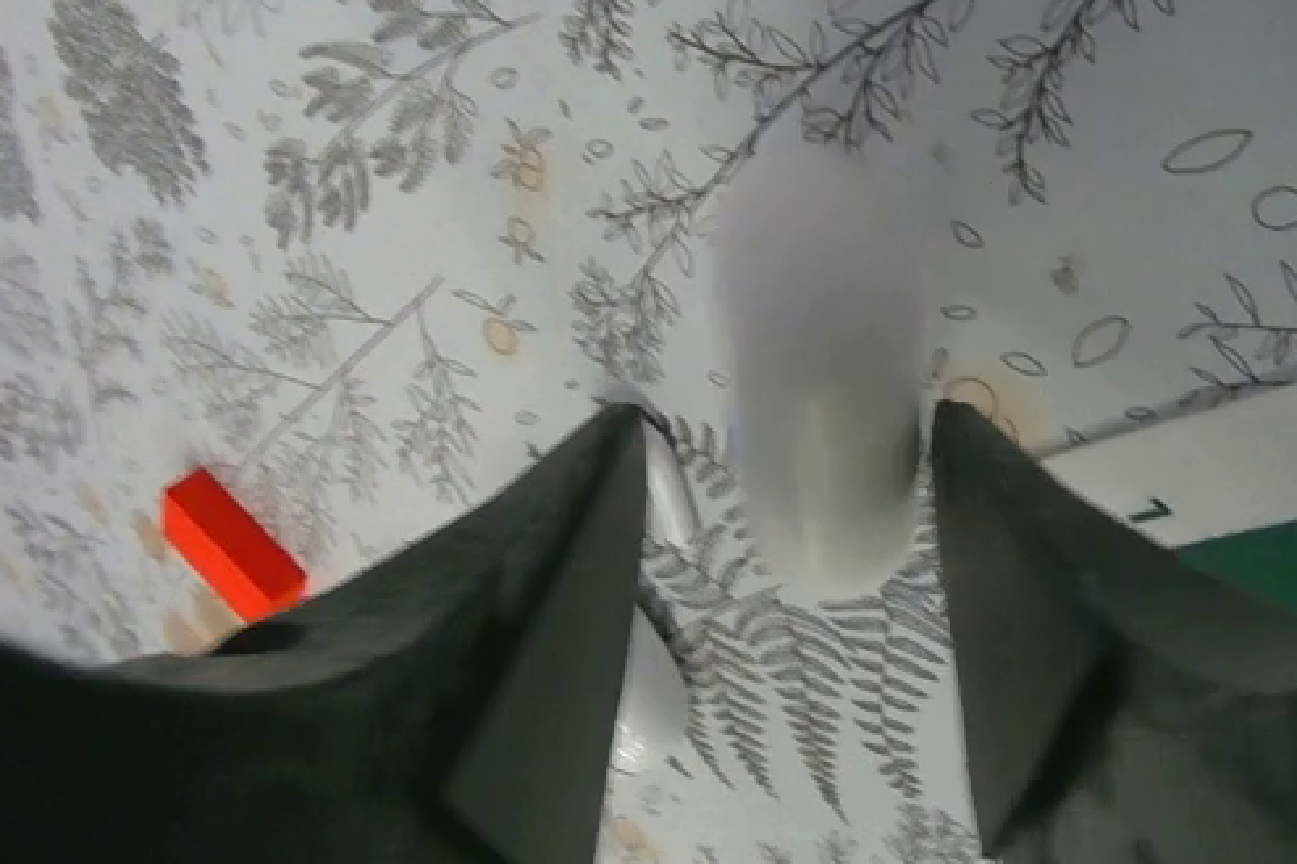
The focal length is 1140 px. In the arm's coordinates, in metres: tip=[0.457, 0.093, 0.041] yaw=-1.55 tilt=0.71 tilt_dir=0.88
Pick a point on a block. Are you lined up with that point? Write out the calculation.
Block: at (213, 531)
Going straight down, the gripper lands at: (914, 325)
Offset right in the picture ~ -0.218 m
Offset up in the picture ~ -0.124 m
Picture right, in the arm's axes = (cos(yaw), sin(yaw)) = (cos(-1.55), sin(-1.55)) = (0.021, -1.000)
Picture up, in the arm's axes = (-sin(yaw), cos(yaw)) = (1.000, 0.021)
Move = offset right * picture right + offset up * picture up = -0.218 * (0.021, -1.000) + (-0.124) * (1.000, 0.021) = (-0.129, 0.215) m
Goal = tip + move = (0.457, 0.093) + (-0.129, 0.215) = (0.328, 0.308) m
Distance to move = sqrt((-0.129)**2 + 0.215**2) = 0.251 m
Lined up (within 0.02 m)? 0.251 >= 0.02, so no
